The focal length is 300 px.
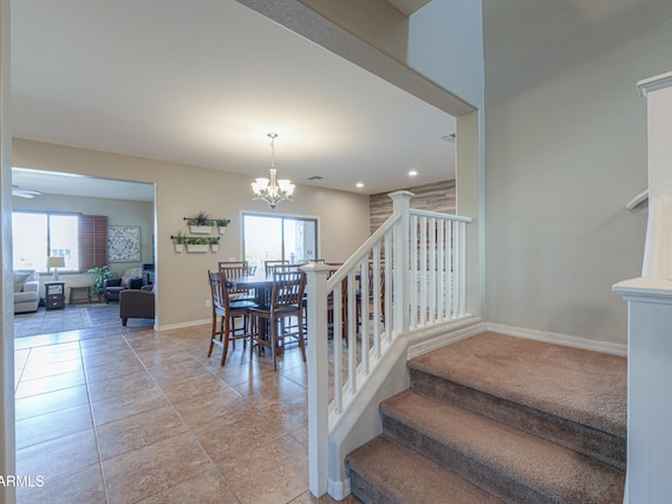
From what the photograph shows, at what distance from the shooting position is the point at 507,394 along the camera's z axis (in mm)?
1526

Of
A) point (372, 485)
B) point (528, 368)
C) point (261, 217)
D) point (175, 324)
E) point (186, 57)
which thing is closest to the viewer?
point (372, 485)

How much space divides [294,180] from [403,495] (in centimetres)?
573

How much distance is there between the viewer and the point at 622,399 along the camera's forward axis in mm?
1385

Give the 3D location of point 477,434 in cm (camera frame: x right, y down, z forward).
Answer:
(69, 89, 146)

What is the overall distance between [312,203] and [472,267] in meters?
4.84

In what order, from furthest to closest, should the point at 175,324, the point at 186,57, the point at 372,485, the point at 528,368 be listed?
1. the point at 175,324
2. the point at 186,57
3. the point at 528,368
4. the point at 372,485

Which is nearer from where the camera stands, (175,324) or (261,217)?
(175,324)

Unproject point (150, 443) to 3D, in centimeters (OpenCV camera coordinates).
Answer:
(-120, 124, 196)

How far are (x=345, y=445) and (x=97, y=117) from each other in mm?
3962

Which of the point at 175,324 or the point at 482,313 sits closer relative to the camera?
the point at 482,313

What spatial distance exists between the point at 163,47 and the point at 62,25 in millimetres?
573

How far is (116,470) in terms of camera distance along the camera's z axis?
5.66 ft

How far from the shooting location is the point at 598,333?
2.08 metres

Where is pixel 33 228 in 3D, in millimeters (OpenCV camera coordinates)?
(-7093, -554, 7124)

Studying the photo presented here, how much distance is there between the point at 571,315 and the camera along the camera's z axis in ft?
7.24

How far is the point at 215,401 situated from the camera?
2.48 metres

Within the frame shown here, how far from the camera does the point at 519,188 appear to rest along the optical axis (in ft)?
8.02

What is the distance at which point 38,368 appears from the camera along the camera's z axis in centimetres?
325

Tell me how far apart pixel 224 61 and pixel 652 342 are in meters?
2.85

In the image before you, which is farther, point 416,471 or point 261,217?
point 261,217

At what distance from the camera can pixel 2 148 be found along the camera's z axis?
0.75m

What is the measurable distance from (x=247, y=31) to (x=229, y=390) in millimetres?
2816
